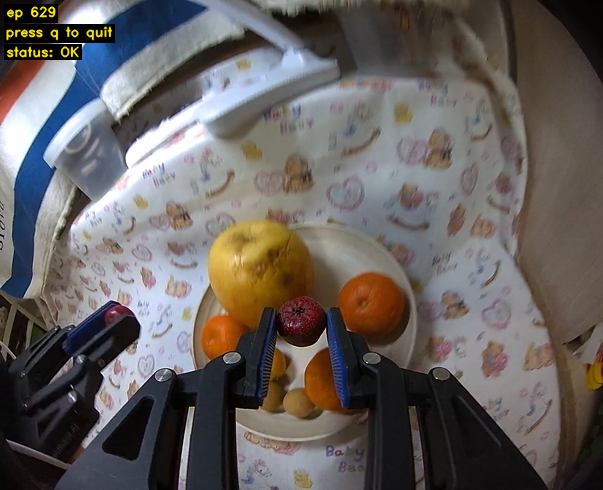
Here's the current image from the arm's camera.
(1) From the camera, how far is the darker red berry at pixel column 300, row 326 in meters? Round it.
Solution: 0.11 metres
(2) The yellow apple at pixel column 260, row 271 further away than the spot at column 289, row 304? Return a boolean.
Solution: true
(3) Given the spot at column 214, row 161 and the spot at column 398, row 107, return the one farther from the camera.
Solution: the spot at column 214, row 161
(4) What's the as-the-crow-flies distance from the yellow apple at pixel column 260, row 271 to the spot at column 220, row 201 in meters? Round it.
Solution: 0.10 metres
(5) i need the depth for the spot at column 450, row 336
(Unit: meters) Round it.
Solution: 0.16 metres
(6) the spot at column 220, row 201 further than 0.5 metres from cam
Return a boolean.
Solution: false
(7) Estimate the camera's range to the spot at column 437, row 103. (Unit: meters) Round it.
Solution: 0.14 metres
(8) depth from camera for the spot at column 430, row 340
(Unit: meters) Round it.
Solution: 0.17 metres
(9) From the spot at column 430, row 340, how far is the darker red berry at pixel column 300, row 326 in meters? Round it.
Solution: 0.13 metres
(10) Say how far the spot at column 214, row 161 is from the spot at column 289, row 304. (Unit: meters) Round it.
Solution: 0.14 metres
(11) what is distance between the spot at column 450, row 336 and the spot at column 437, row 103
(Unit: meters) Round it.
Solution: 0.20 metres
